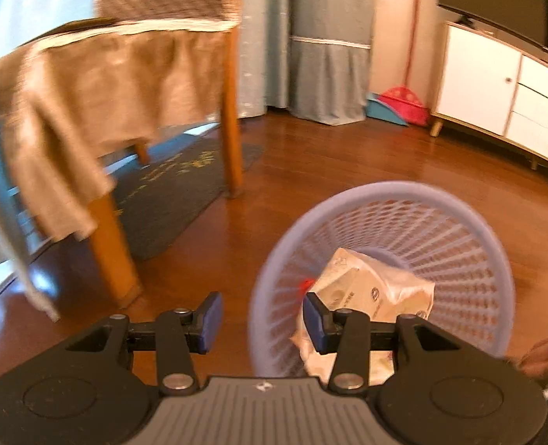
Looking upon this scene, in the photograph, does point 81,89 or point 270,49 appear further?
point 270,49

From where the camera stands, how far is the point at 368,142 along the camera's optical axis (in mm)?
1006

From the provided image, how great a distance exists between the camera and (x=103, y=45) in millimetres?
225

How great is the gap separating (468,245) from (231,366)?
0.31 metres

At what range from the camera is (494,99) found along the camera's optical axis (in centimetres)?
90.0

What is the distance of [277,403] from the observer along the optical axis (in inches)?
2.09

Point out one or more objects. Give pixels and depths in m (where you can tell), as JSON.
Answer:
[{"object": "white cabinet", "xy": [505, 93]}, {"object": "cream packet", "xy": [368, 288]}, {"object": "grey rug", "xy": [177, 190], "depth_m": 0.677}, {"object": "lavender mesh basket", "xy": [388, 190]}]

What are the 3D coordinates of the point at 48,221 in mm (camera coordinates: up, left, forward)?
(3, 253, 256)

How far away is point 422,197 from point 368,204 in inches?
1.75

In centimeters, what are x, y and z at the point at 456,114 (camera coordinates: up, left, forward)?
(47.5, -79.9, 103.1)

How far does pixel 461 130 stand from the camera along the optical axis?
1202 millimetres

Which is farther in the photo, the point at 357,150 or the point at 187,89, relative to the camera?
the point at 357,150

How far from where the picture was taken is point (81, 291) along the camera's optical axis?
424 mm

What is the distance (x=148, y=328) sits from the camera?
0.285 feet

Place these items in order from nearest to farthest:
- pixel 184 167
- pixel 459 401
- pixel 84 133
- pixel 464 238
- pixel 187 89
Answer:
pixel 459 401, pixel 464 238, pixel 84 133, pixel 187 89, pixel 184 167

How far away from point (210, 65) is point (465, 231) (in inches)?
16.33

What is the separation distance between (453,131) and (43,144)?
5.337 ft

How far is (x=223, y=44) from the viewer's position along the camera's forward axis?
424 mm
